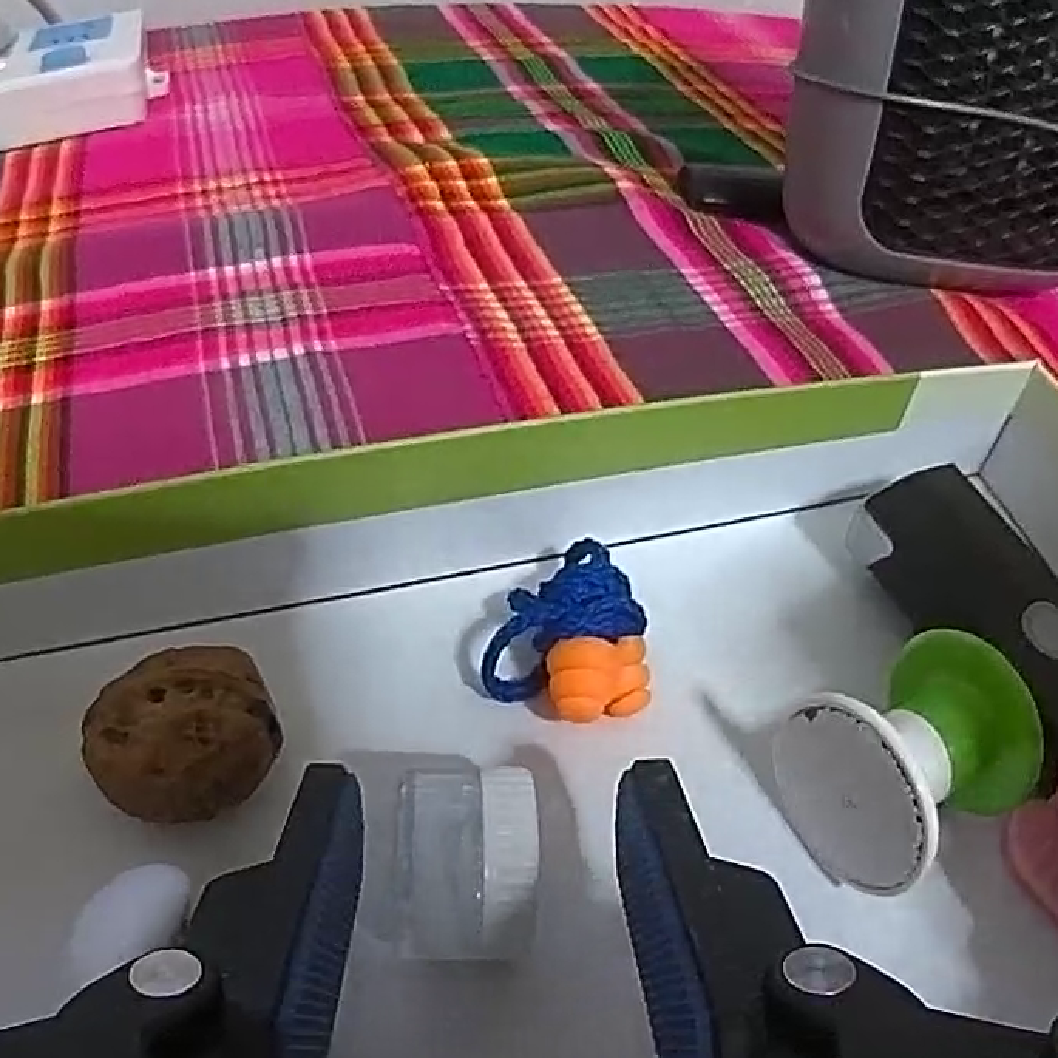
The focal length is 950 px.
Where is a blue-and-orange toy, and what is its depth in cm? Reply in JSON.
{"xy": [584, 623], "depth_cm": 14.8}
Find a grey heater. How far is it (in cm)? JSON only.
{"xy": [980, 10], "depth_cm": 19.2}
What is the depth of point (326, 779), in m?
0.113
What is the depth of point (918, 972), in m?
0.129
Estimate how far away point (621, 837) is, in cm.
11.5
